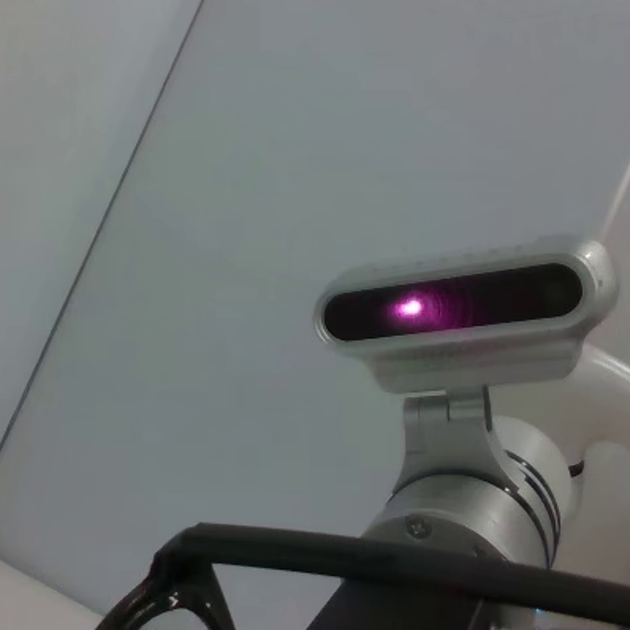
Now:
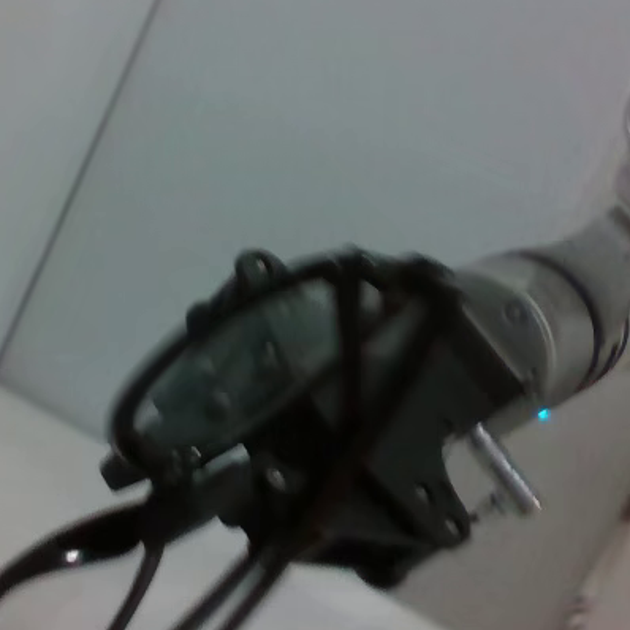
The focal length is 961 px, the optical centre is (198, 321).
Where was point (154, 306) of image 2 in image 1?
[133, 453]
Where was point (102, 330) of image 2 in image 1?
[79, 479]
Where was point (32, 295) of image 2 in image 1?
[7, 443]
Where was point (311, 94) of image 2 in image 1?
[287, 239]
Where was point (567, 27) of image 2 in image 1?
[537, 174]
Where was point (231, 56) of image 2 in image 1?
[208, 202]
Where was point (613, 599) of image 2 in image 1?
out of view
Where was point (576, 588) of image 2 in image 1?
out of view
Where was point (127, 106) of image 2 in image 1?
[104, 252]
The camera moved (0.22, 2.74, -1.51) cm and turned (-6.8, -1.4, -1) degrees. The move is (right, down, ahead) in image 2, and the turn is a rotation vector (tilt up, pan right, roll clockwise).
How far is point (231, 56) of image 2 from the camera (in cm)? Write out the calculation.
Match in image 1: (208, 202)
Lens distortion: small
Without the rotation = (208, 202) rotated by (6.8, 1.4, 1) degrees = (235, 84)
Parallax in y = 84 - 56 = 28 px
Pixels from centre = 84 - 321 = -237 px
Depth = (focal length × move down - pixels from centre × move ahead) / parallax = (961 × 2.74 - (-237) × (-1.51)) / 28 = (2633.14 - 357.87) / 28 = 2275.27 / 28 = 81.3 cm
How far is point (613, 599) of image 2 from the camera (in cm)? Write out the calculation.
Match in image 1: out of view, so can't triangulate
Depth by eye ≈ 176.5 cm
